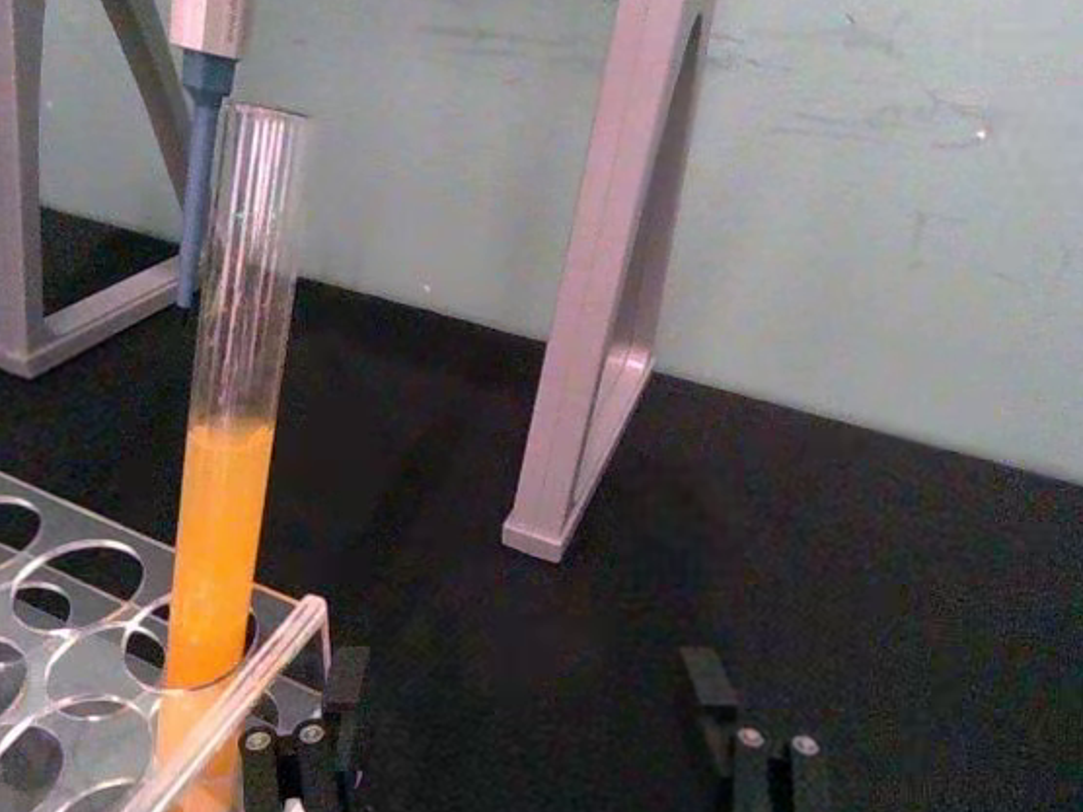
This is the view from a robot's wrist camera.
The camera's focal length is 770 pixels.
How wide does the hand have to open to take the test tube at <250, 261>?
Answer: 1.7cm
